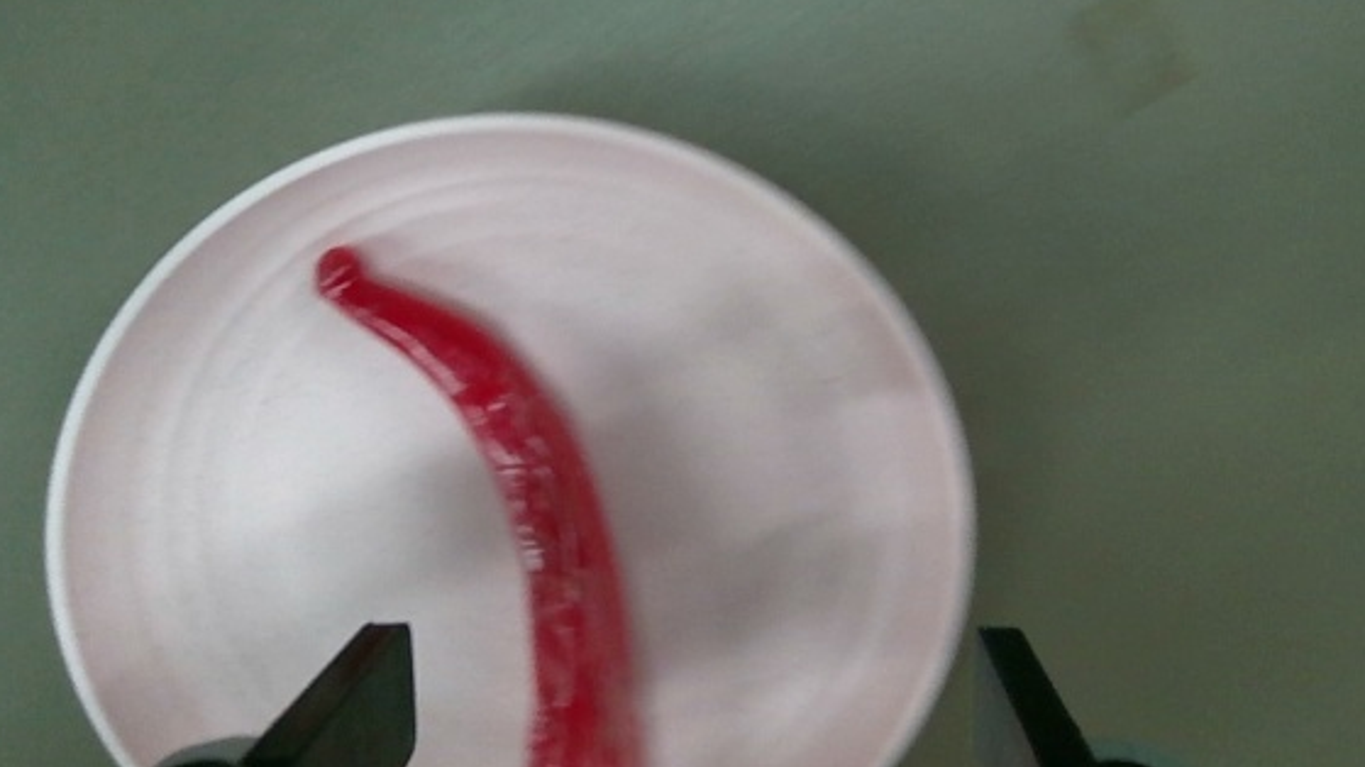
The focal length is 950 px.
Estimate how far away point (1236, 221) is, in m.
0.23
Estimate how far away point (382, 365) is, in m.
0.22
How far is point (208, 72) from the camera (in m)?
0.20
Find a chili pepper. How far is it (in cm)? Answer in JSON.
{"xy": [531, 521], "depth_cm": 21.7}
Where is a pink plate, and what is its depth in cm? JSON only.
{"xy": [213, 426], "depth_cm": 21.3}
